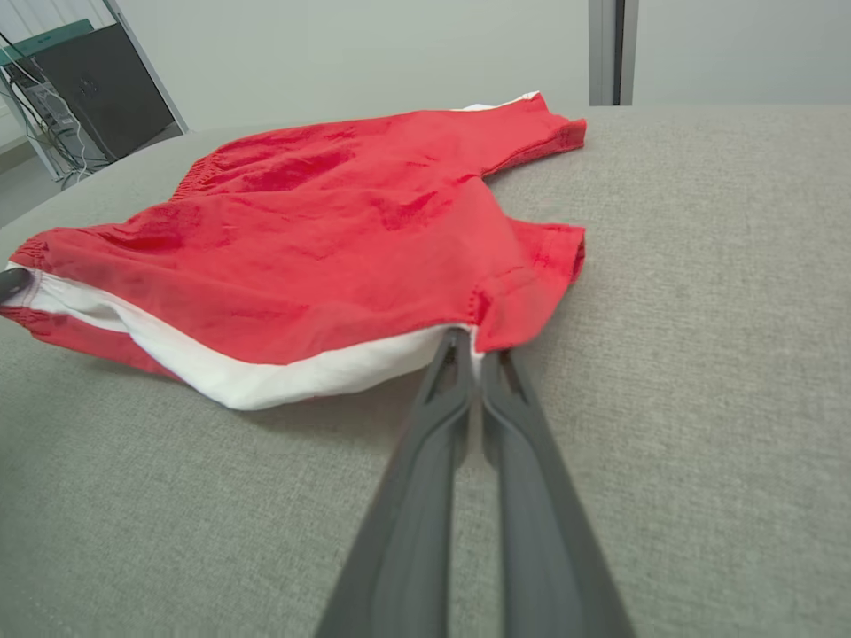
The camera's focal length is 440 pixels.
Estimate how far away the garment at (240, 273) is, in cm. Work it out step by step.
Physical size ~ 27.2 cm
Edges: (4, 316), (527, 223)
Size in pixels = sqrt((527 - 4)**2 + (316 - 223)**2) = 531 px
Depth = focal length * physical size / size in pixels = 440 * 27.2 / 531 = 22.5 cm
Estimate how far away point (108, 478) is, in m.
0.190
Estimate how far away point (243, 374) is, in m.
0.184
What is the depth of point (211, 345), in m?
0.198
